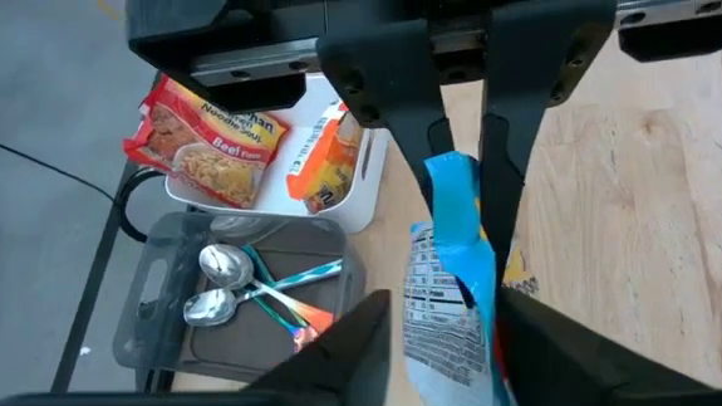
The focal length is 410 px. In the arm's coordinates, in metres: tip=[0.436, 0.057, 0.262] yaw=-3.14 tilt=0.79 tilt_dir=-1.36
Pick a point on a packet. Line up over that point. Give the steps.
Packet: at (211, 146)
Going straight down, the gripper lands at: (440, 301)
Offset right in the picture ≈ -0.236 m
Offset up in the picture ≈ 0.205 m
Picture right, in the arm's axes = (cos(yaw), sin(yaw)) = (cos(-3.14), sin(-3.14)) = (-1.000, -0.002)
Picture up, in the arm's axes = (-sin(yaw), cos(yaw)) = (0.002, -1.000)
Move = offset right · picture right + offset up · picture up = -0.236 · (-1.000, -0.002) + 0.205 · (0.002, -1.000) = (0.236, -0.205) m
New position = tip + move = (0.436, 0.057) + (0.236, -0.205) = (0.672, -0.148) m
Distance to move = √(0.236² + (-0.205)²) = 0.313 m
Lined up before moving (within 0.02 m)? 0.313 ≥ 0.02, so no
